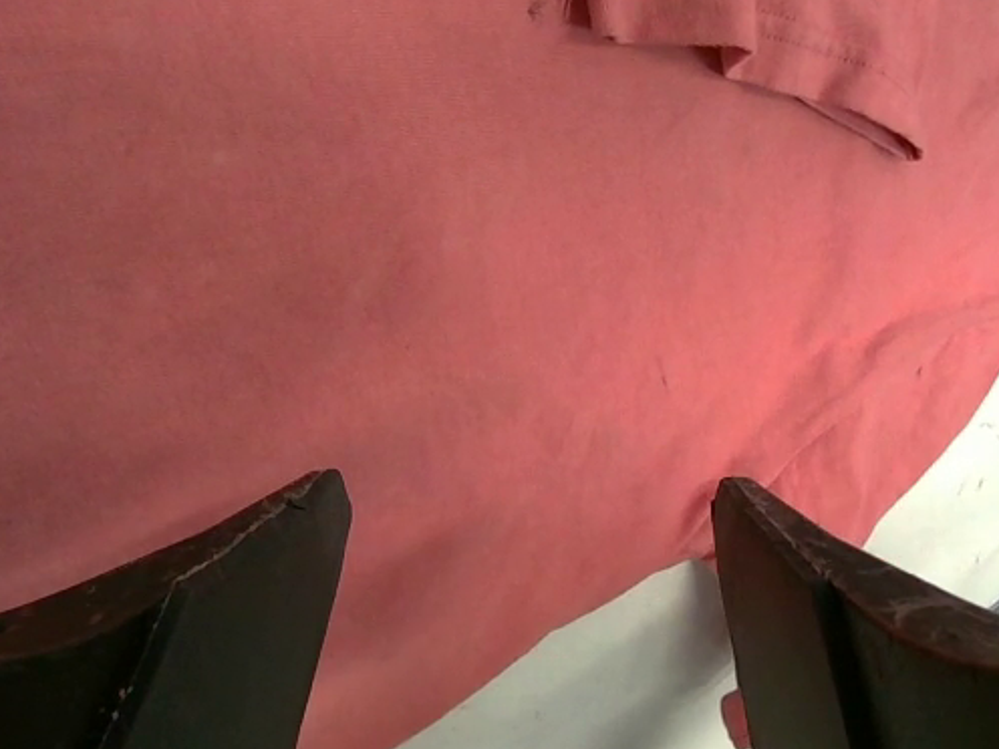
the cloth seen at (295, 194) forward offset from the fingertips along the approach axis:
61 mm
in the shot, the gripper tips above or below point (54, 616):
above
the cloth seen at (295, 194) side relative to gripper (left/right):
left
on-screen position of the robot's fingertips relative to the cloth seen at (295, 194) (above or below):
below
